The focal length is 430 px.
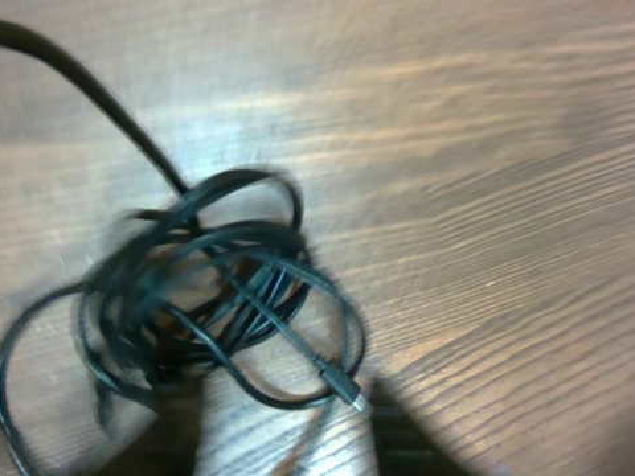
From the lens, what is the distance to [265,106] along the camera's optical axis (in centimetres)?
23.2

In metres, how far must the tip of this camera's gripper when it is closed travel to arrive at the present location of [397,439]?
0.036

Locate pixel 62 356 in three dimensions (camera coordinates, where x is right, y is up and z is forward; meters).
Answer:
(-0.126, -0.058, 0.204)

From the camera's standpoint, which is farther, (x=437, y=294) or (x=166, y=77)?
(x=437, y=294)

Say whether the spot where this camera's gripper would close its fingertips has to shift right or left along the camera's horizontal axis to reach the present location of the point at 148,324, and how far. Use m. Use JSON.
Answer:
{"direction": "left", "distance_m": 0.076}

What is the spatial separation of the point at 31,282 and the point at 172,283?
6.7cm

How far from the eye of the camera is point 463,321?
267 mm

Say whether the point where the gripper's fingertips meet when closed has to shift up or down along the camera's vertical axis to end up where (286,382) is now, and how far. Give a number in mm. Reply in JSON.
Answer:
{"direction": "down", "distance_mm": 46}

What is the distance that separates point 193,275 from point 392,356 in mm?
123

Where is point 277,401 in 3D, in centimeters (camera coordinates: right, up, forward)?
(-2.2, -9.0, 23.4)

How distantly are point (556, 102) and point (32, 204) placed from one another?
314 millimetres

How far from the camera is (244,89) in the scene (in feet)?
0.752

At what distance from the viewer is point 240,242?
0.218 metres

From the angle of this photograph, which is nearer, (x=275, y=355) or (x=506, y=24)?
(x=275, y=355)

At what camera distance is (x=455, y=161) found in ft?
0.870

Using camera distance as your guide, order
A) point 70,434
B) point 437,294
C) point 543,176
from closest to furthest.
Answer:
point 70,434 < point 437,294 < point 543,176

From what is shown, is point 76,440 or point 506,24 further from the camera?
point 506,24

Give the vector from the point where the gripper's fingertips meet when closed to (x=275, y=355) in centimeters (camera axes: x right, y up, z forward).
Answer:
(-1.7, -3.0, 13.9)

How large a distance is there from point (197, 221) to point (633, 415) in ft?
1.044

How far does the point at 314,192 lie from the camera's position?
0.788ft

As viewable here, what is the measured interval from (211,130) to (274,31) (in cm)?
6.6

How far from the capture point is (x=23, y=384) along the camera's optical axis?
0.651ft

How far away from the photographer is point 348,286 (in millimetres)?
246

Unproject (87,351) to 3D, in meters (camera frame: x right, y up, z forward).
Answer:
(-0.113, -0.056, 0.205)

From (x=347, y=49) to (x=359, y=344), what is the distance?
169mm

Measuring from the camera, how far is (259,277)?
0.218 meters

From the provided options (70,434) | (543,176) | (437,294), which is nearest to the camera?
(70,434)
